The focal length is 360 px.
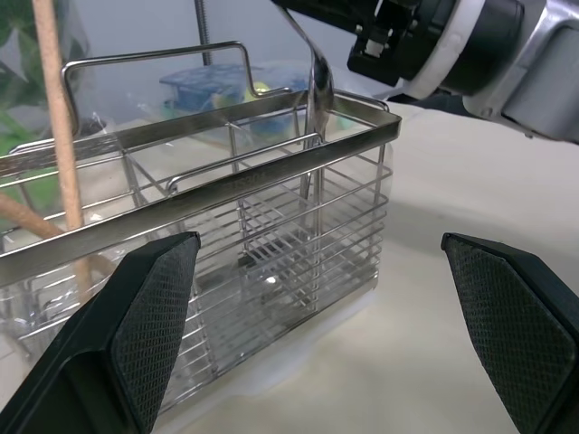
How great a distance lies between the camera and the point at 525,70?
156mm

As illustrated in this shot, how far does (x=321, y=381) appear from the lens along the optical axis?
218 millimetres

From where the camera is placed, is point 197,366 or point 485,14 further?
point 197,366

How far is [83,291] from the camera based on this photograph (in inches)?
5.69

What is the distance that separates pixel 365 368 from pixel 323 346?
3.0 centimetres

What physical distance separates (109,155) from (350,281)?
179 millimetres

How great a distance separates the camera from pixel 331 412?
0.660 ft

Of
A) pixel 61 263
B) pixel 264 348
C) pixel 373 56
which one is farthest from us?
pixel 264 348

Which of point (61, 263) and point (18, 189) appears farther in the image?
point (18, 189)

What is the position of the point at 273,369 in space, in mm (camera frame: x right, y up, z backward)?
(-10, -96, -225)

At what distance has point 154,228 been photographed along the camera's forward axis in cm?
12.5

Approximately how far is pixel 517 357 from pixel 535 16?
0.485ft

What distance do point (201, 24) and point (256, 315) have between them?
0.85m

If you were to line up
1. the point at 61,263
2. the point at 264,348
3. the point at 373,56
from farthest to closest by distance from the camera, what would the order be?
1. the point at 264,348
2. the point at 373,56
3. the point at 61,263

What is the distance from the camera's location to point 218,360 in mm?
223

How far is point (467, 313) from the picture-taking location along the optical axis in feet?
0.30

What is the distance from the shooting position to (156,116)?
1.947ft

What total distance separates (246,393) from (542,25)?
23.5cm

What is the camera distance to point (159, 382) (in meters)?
0.07

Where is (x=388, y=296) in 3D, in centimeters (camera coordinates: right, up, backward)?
(7.5, -6.0, -27.2)

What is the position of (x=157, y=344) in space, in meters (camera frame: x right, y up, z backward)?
(-0.027, -0.026, -0.072)

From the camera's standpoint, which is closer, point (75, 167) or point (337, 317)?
point (75, 167)

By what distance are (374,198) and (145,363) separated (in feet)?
0.59
